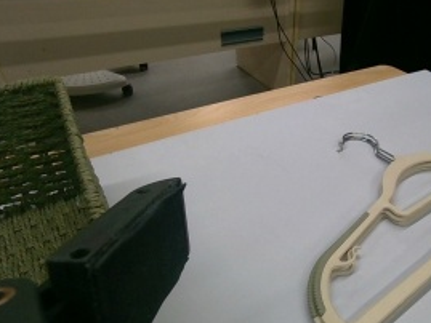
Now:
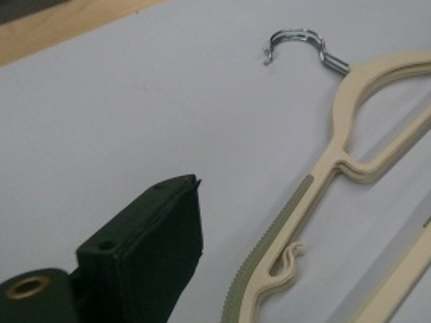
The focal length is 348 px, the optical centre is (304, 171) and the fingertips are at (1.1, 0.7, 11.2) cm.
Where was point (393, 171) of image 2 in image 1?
[421, 222]
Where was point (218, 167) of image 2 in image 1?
[305, 204]
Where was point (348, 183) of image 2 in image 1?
[390, 224]
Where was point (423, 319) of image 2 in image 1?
out of view
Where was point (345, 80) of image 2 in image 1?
[391, 164]
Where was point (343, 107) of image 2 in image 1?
[389, 179]
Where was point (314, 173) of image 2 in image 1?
[370, 211]
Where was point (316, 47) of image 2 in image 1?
[372, 145]
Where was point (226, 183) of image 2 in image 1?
[307, 215]
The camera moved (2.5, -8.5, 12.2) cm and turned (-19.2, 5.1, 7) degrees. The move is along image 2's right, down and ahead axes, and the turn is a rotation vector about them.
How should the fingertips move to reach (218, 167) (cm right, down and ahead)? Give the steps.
Same point in image 1: (305, 204)
Lens distortion: small
With the camera's turn undone = (305, 204) rotated by (19.2, -5.1, -7) degrees = (270, 87)
Parallax in y = 87 − 167 = -80 px
Pixels from centre = 87 − 171 = -84 px
Depth = (focal length × move down − pixels from centre × move ahead) / parallax = (348 × (-8.5) − (-84) × 12.2) / (-80) = (-2958 − (-1024.8)) / (-80) = -1933.2 / (-80) = 24.2 cm
Right of the camera = (x − centre x) × depth / focal length = (218 − 304) × 24.2 / 348 = -6.0 cm
Down from the camera = (y − centre y) × depth / focal length = (167 − 171) × 24.2 / 348 = -0.3 cm
Offset = (right, down, depth) − fingertips = (-6.0, -0.3, 24.2) − (1.1, 0.7, 11.2) = (-7.1, -1.0, 13.0) cm
Is that point where the fingertips would close? no
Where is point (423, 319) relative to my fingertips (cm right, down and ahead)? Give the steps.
Same point in image 1: out of view, so can't triangulate
Depth by eye ≈ 18.6 cm
Right of the camera = (x − centre x) × depth / focal length = (423 − 304) × 18.6 / 348 = 6.4 cm
Down from the camera = (y − centre y) × depth / focal length = (319 − 171) × 18.6 / 348 = 7.9 cm
Offset = (right, down, depth) − fingertips = (6.4, 7.9, 18.6) − (1.1, 0.7, 11.2) = (5.3, 7.2, 7.4) cm
Is that point where the fingertips would close? no
